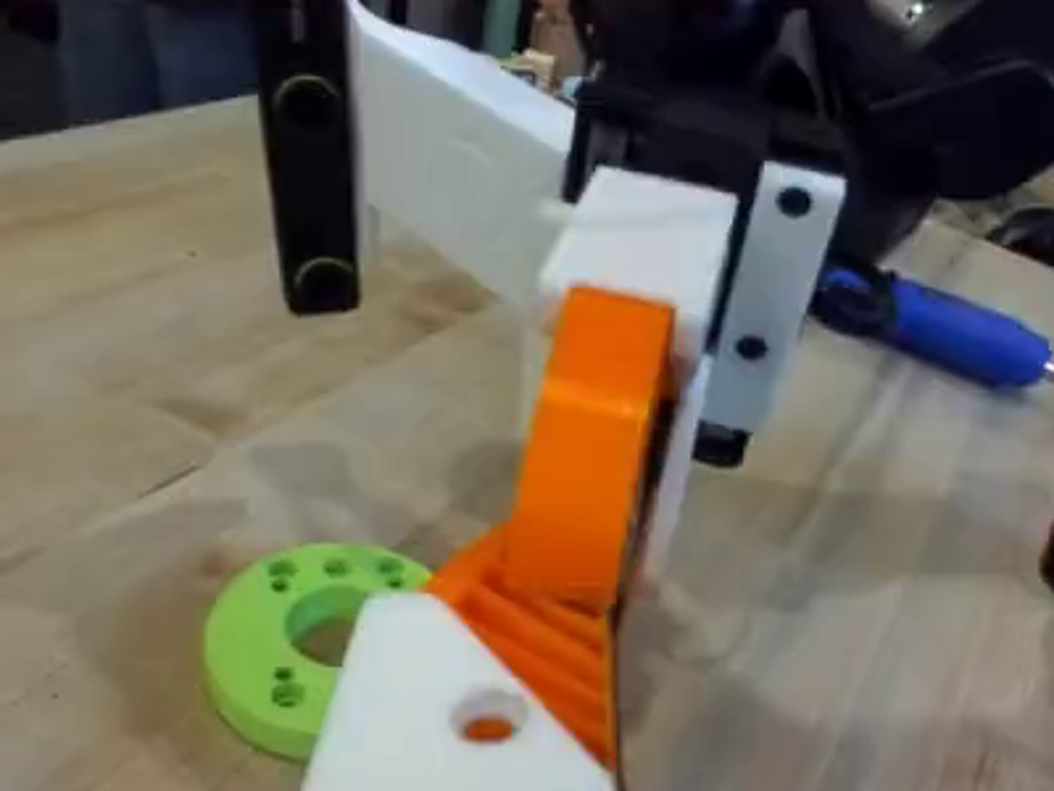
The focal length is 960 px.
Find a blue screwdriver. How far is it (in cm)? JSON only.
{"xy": [1005, 359], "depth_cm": 64.2}
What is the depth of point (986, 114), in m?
0.27
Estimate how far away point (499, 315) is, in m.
0.58
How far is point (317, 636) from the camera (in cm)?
34.8
